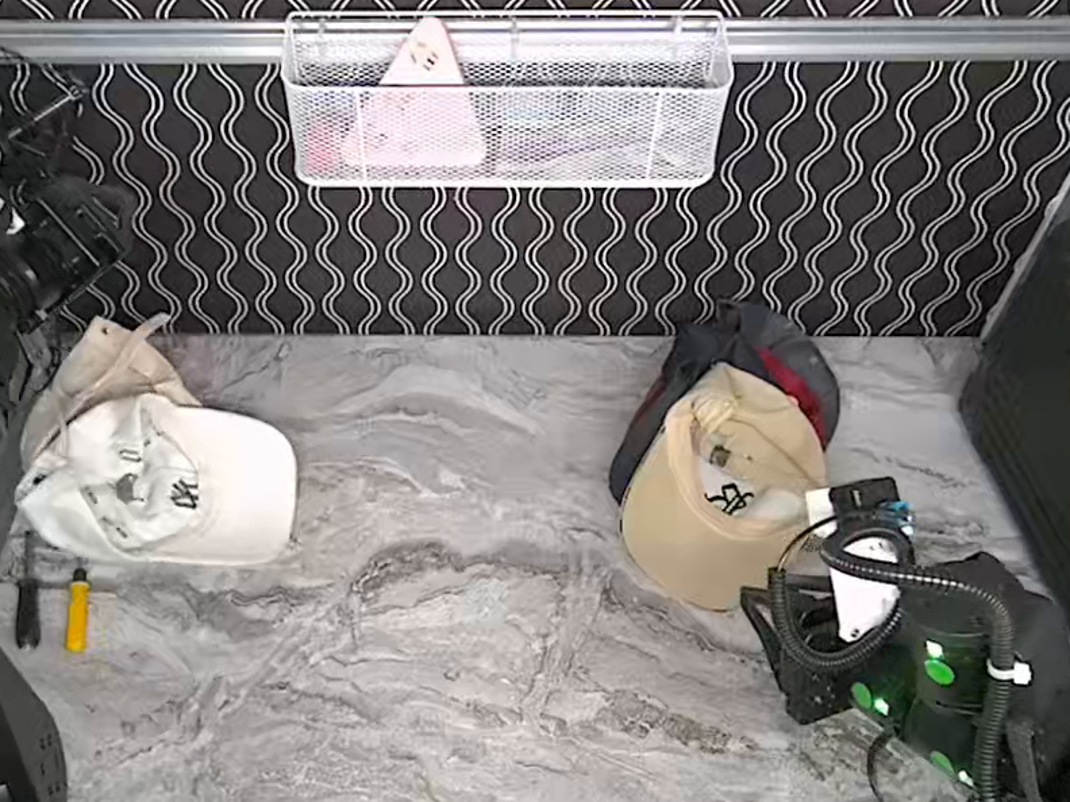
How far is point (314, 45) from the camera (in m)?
0.93
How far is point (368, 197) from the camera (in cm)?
112.8
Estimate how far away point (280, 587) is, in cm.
101.7
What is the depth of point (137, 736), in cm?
92.1
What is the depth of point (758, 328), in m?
1.19
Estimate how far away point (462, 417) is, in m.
1.16
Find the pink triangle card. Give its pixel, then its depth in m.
(393, 128), 0.893 m
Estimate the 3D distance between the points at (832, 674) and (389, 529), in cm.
55.5
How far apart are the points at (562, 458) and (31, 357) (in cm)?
66.9
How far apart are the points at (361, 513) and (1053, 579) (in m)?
0.69
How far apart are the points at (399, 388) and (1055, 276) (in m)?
0.69
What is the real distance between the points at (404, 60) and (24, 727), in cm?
65.3
